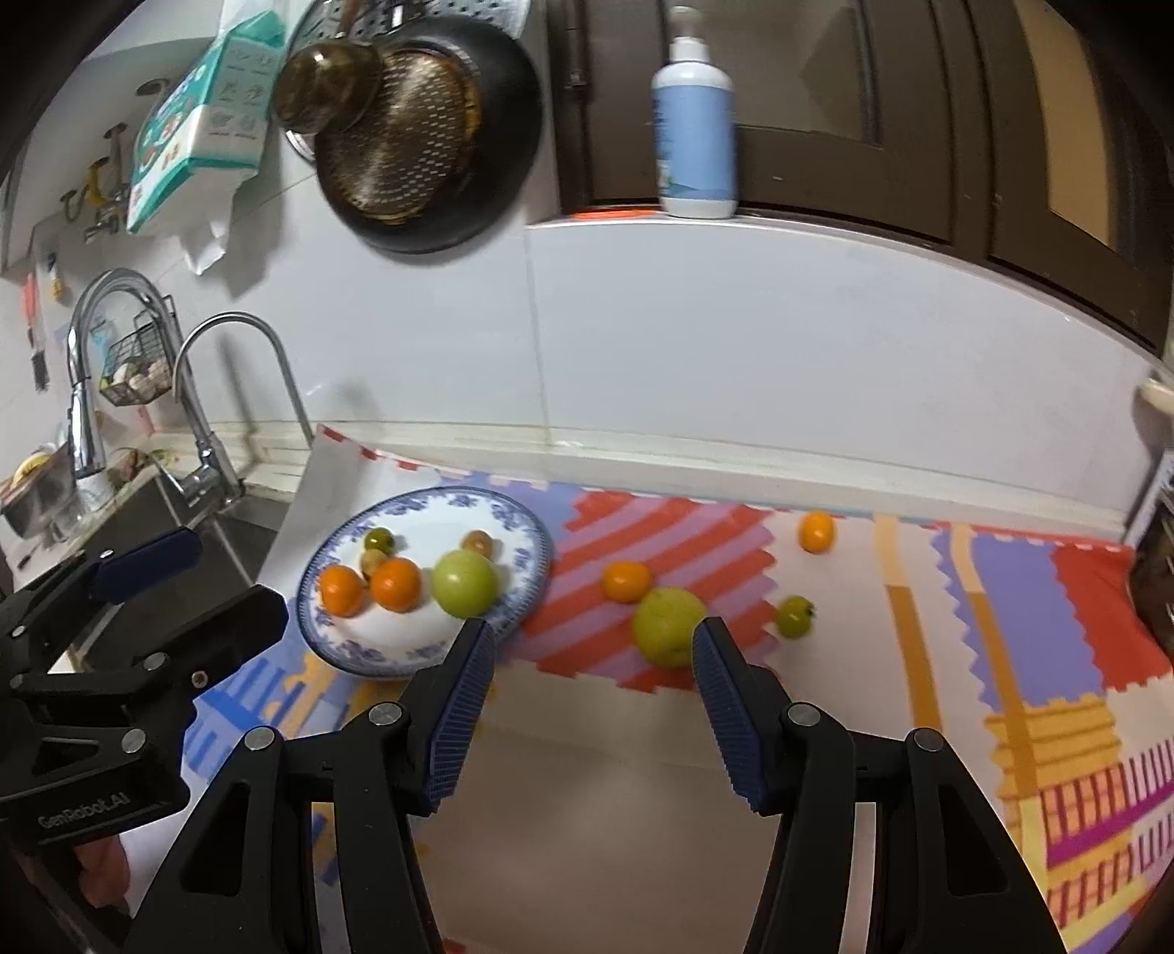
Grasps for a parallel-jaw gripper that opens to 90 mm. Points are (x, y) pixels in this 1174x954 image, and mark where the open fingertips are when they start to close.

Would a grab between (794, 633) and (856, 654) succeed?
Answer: No

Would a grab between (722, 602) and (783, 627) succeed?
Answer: No

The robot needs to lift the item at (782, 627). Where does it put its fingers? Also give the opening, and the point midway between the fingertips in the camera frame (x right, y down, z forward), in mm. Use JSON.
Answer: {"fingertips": [[760, 613], [821, 636]], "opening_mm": 47, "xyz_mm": [136, 83, 284]}

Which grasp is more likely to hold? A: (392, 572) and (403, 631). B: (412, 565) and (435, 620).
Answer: A

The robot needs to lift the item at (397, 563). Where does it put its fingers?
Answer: [[376, 631], [425, 565]]

